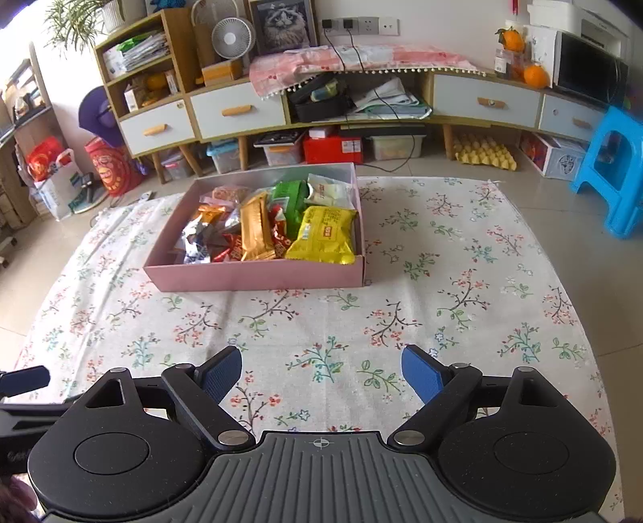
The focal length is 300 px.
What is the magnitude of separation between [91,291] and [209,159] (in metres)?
1.056

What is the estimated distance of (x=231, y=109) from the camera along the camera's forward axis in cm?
96.2

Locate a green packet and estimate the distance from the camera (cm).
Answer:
[291,201], 34.8 cm

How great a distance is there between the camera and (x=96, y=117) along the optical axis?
0.949 metres

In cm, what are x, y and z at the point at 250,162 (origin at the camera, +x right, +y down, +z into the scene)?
(-31.4, -50.4, 122.2)

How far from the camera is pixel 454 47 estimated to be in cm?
90.2

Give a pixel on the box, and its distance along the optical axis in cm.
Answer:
(257, 278), 30.7 cm

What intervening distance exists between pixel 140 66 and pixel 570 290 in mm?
1666

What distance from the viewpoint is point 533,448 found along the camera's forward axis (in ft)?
0.144

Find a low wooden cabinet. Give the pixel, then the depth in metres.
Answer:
(237, 109), 0.960 metres

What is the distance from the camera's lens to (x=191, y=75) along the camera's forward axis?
2.984 ft

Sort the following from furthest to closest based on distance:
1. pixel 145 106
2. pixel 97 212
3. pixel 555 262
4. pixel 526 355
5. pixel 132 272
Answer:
1. pixel 97 212
2. pixel 145 106
3. pixel 555 262
4. pixel 132 272
5. pixel 526 355

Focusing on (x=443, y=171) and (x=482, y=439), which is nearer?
(x=482, y=439)

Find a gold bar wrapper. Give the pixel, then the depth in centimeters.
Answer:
(255, 231), 31.5 centimeters

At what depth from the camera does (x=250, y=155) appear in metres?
1.204

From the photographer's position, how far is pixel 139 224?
446 mm

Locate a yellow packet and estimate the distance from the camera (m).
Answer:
(326, 237), 0.284 m

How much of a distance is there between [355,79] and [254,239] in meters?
0.958

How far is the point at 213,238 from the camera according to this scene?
1.112 ft

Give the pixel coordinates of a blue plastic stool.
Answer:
(615, 169)

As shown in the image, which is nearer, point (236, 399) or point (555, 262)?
point (236, 399)

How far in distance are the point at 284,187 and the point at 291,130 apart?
0.845 metres

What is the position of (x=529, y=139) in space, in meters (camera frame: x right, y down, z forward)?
(0.968, -0.645, 1.051)
